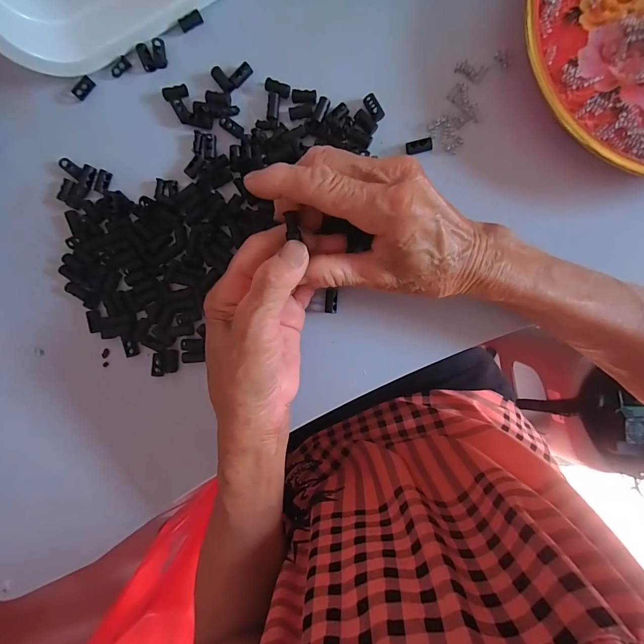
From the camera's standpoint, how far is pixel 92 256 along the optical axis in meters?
0.28

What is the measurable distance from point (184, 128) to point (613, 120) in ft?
1.02

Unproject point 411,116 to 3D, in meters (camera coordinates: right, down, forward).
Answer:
(0.066, -0.152, 0.261)

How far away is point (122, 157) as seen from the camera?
280 millimetres

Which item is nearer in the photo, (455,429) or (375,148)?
(375,148)

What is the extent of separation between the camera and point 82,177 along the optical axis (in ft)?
0.91

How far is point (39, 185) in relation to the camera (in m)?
0.28

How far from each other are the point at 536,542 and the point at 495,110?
28.1 cm

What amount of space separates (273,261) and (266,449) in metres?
0.12

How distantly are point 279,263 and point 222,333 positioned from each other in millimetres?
51

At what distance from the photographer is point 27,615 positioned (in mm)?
1294

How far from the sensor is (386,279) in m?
0.21

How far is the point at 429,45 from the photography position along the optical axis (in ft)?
0.85

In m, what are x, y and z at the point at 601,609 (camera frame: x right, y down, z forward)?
(0.122, 0.126, 0.155)

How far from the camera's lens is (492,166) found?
0.879ft

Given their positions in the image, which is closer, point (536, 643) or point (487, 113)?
point (536, 643)

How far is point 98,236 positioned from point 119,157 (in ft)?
0.21

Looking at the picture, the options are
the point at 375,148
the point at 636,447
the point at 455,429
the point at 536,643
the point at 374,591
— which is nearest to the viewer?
the point at 536,643

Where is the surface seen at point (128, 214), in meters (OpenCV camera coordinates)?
(-0.151, -0.084, 0.277)

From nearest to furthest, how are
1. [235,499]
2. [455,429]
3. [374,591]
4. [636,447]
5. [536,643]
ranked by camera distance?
[536,643] < [374,591] < [235,499] < [455,429] < [636,447]

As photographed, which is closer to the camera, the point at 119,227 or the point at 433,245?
the point at 433,245

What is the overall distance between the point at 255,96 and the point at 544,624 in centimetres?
36.3

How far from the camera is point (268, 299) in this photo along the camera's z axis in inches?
7.51
